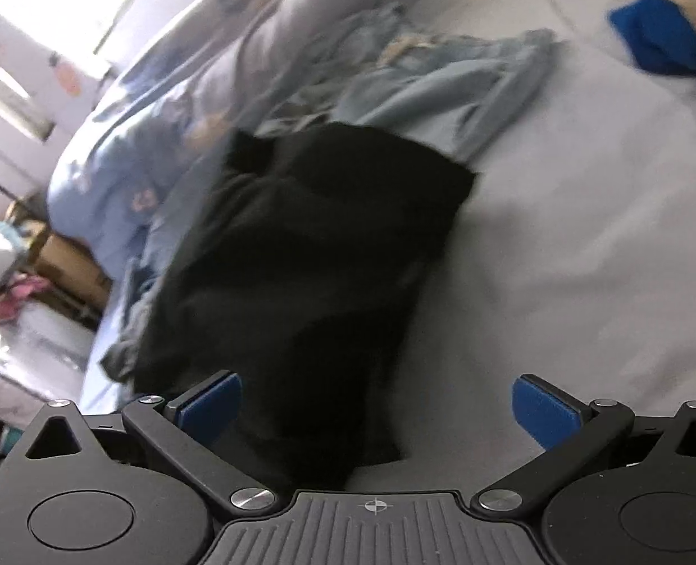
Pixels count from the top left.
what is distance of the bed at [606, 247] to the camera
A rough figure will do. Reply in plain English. By my estimate, the bed at [606, 247] is 20 centimeters from the camera.
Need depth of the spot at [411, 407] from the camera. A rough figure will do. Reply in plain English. By my estimate, the spot at [411, 407] is 24 centimeters from the camera.
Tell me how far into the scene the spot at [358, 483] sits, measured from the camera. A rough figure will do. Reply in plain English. The spot at [358, 483] appears at a camera distance of 24 centimeters.
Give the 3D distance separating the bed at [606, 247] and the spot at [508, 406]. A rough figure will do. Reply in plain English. The straight-line distance between the bed at [606, 247] and the spot at [508, 406] is 10 centimeters.
